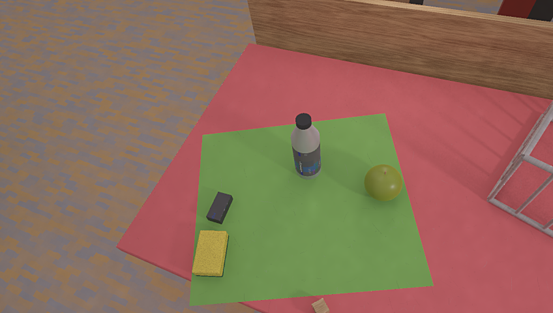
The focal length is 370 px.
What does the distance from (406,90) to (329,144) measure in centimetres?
25.2

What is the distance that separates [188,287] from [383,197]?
3.902 feet

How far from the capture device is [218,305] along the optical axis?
156.1 centimetres

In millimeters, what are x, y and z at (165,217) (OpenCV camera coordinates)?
(-245, 134, 805)

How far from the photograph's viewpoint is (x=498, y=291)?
0.641 metres

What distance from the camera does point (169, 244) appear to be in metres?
0.769

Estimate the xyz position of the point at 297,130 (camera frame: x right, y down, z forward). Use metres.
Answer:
(0.039, -0.050, 0.698)

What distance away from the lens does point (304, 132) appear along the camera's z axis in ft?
2.268

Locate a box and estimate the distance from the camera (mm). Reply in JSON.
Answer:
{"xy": [220, 207], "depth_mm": 778}

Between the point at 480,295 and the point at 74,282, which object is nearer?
the point at 480,295

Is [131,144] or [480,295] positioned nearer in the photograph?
[480,295]

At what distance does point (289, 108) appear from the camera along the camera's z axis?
0.933m

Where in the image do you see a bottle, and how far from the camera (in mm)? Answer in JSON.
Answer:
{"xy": [306, 147], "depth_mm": 709}

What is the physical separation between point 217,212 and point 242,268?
0.421 ft

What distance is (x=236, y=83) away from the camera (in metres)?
1.007

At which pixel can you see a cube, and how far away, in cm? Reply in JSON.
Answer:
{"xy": [320, 306], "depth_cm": 64.2}

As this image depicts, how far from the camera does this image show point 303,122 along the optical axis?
0.677 metres

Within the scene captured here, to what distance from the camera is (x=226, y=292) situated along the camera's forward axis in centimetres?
69.9

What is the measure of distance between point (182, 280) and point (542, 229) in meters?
1.393

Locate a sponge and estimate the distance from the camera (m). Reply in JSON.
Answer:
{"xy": [210, 253], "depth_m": 0.716}

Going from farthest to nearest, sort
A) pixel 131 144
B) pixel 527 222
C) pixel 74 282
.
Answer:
pixel 131 144 → pixel 74 282 → pixel 527 222
